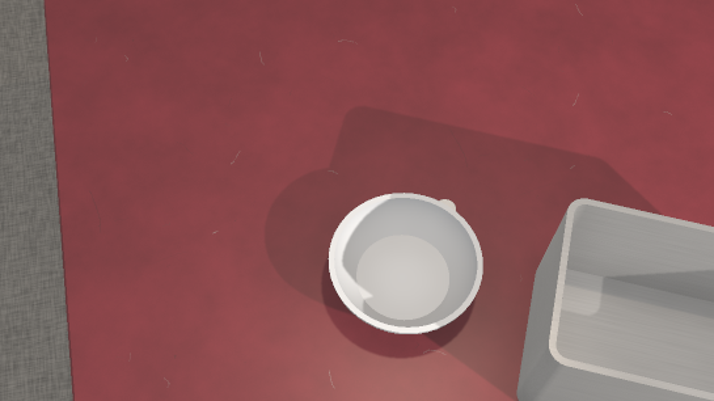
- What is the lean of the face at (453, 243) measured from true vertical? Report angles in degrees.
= 34
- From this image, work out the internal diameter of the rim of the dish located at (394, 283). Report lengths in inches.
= 4.5
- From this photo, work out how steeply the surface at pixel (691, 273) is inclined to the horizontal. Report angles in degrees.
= 90
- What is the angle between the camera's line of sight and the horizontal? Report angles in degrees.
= 60
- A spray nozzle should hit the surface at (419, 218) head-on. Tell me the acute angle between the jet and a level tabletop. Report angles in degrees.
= 33
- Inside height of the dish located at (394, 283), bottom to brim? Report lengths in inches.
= 1.2
